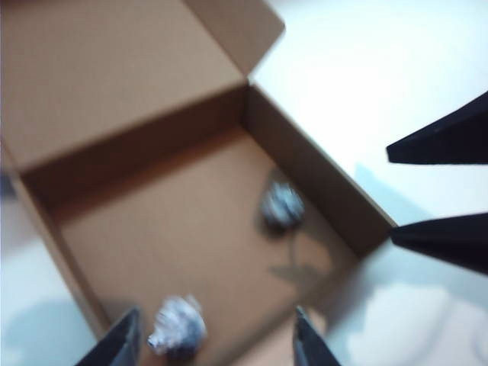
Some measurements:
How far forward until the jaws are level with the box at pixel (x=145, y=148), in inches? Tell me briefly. Roughly 8.3 inches ahead of the tips.
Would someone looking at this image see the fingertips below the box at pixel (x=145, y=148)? Yes.
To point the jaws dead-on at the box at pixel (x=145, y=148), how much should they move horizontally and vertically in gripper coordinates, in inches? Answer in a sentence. It's 3.3 inches to the left and 1.5 inches down in the gripper's frame.
